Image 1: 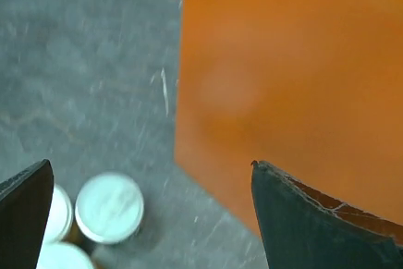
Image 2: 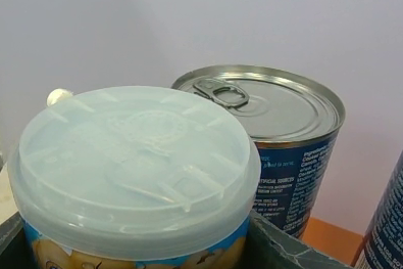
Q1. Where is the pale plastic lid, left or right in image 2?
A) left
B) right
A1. A)

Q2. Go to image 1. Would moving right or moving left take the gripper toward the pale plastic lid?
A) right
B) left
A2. B)

